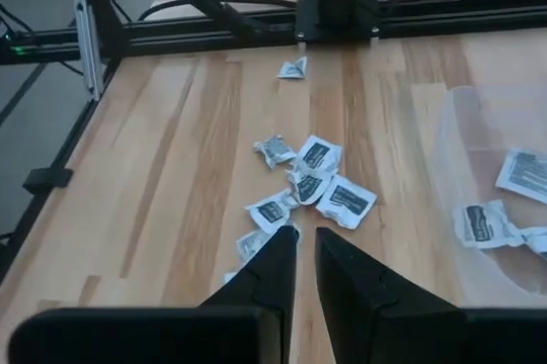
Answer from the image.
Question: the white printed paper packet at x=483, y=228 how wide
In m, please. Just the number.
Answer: 0.051

